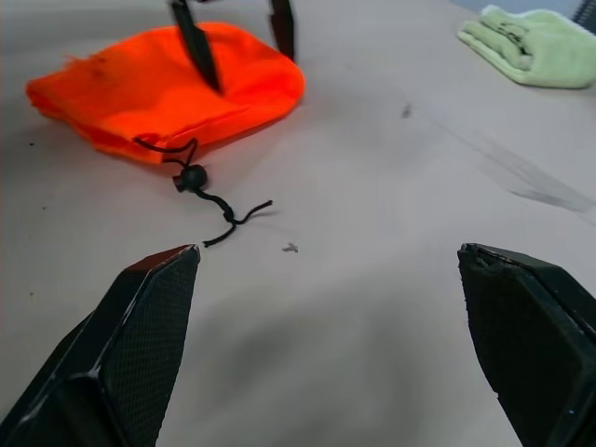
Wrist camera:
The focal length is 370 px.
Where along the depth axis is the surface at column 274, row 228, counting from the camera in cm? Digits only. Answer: 21.8
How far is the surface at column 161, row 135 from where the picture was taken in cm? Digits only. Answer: 23.4
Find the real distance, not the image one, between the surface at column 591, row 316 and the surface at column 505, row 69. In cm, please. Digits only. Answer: 48.6
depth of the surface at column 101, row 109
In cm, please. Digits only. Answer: 24.6
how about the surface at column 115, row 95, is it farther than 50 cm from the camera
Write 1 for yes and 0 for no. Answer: 0
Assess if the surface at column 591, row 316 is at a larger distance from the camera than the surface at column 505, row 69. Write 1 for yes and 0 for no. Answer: 0
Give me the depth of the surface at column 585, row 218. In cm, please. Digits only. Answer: 26.8
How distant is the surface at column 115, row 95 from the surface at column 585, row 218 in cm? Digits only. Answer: 35.3
